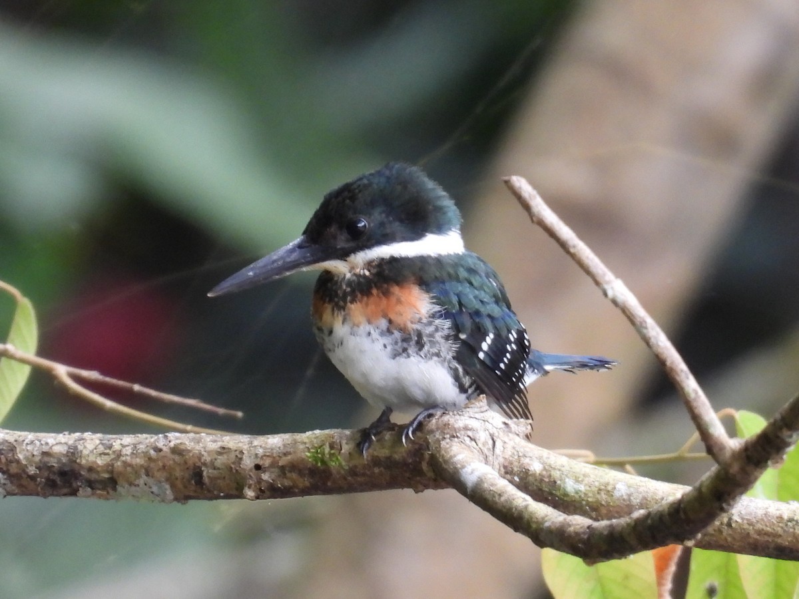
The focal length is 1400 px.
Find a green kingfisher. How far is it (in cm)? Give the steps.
Position in the image: (410, 303)
Opposite edges: (311, 217), (531, 415)
Span in the image = √((531 − 311)² + (415 − 217)²) = 296 px
Real span ≈ 12.0 cm
Depth = focal length × real span ÷ span in the image = 1400 × 12.0 ÷ 296 = 56.8 cm
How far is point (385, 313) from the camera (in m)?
0.551
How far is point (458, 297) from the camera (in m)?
0.569
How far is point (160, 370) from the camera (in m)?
0.743
